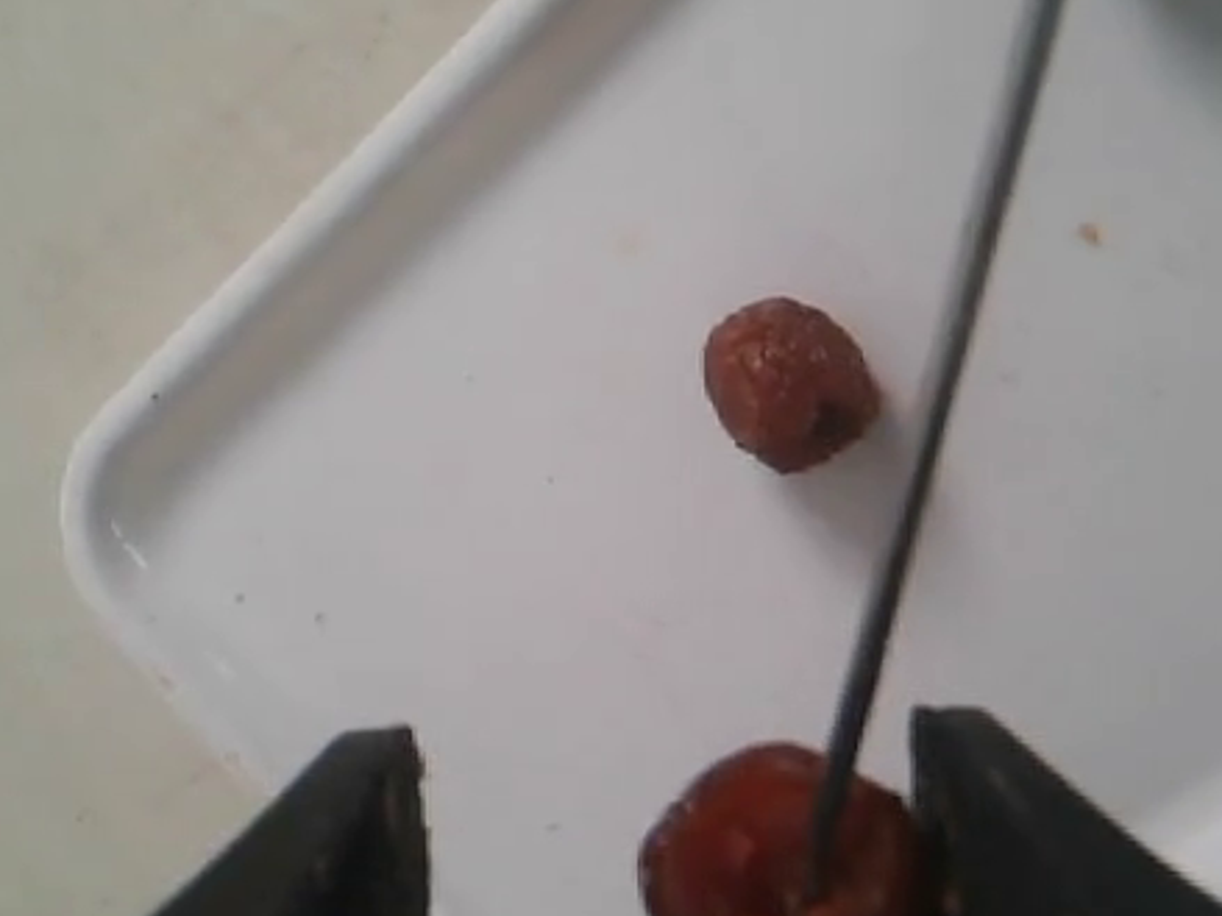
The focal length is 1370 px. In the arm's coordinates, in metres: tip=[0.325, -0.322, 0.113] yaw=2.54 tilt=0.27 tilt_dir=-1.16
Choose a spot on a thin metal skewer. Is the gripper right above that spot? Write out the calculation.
Thin metal skewer: pixel (939, 393)
Where the gripper would land: (660, 832)
Error right in the picture: about 0.021 m
Error up in the picture: about 0.021 m
Picture right, in the arm's axes = (cos(yaw), sin(yaw)) = (cos(2.54), sin(2.54)) = (-0.824, 0.566)
Picture up, in the arm's axes = (-sin(yaw), cos(yaw)) = (-0.566, -0.824)
Move = error right * picture right + error up * picture up = 0.021 * (-0.824, 0.566) + 0.021 * (-0.566, -0.824) = (-0.029, -0.005) m
Goal = tip + move = (0.325, -0.322) + (-0.029, -0.005) = (0.296, -0.327) m
Length of the move = sqrt((-0.029)^2 + (-0.005)^2) = 0.029 m
Lined up (within 0.02 m)? 0.029 >= 0.02, so no
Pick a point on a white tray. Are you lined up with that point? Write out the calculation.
White tray: pixel (455, 502)
Where the gripper would land: (660, 832)
Error right in the picture: about -0.065 m
Error up in the picture: about -0.003 m
Picture right, in the arm's axes = (cos(yaw), sin(yaw)) = (cos(2.54), sin(2.54)) = (-0.824, 0.566)
Picture up, in the arm's axes = (-sin(yaw), cos(yaw)) = (-0.566, -0.824)
Move = error right * picture right + error up * picture up = -0.065 * (-0.824, 0.566) + (-0.003) * (-0.566, -0.824) = (0.055, -0.034) m
Goal = tip + move = (0.325, -0.322) + (0.055, -0.034) = (0.380, -0.356) m
Length of the move = sqrt(0.055^2 + (-0.034)^2) = 0.065 m
Lined up (within 0.02 m)? 0.065 >= 0.02, so no
